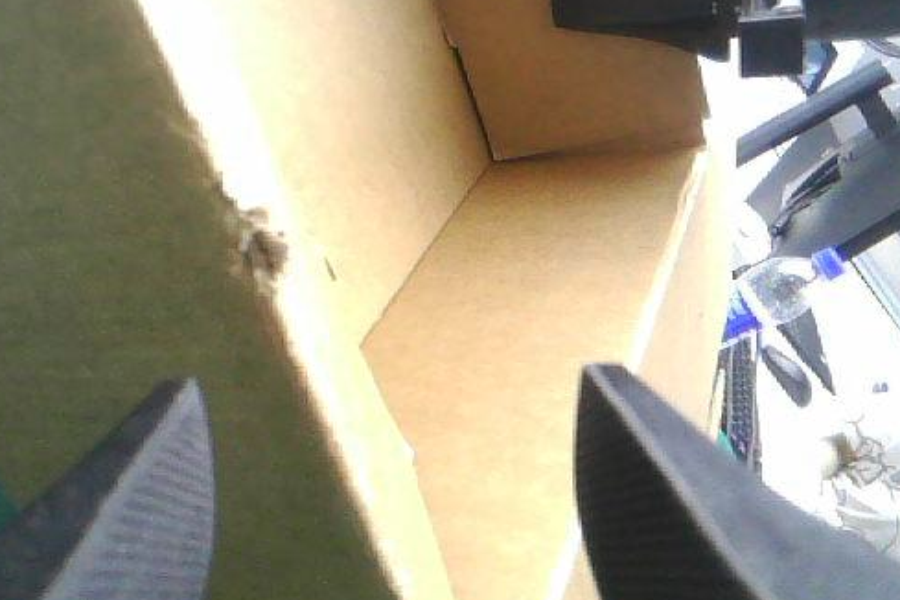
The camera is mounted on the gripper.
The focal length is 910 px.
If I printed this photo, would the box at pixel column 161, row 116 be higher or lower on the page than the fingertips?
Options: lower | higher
higher
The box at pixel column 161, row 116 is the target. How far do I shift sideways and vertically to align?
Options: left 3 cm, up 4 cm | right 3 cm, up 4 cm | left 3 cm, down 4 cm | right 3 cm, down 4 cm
left 3 cm, up 4 cm
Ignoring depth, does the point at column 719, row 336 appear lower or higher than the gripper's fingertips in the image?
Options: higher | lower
higher
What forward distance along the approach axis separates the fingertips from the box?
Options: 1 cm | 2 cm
1 cm
